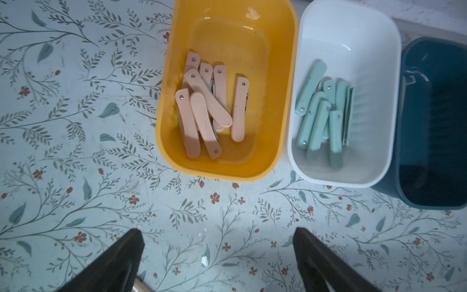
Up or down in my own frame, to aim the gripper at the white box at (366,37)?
up
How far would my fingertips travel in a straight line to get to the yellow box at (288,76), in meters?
0.206 m
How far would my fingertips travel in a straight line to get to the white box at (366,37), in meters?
0.363 m
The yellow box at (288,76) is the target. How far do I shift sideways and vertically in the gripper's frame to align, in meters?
right: 0.089 m, up: 0.066 m
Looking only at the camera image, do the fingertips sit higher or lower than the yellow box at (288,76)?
lower
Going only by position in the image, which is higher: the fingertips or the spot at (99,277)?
the fingertips
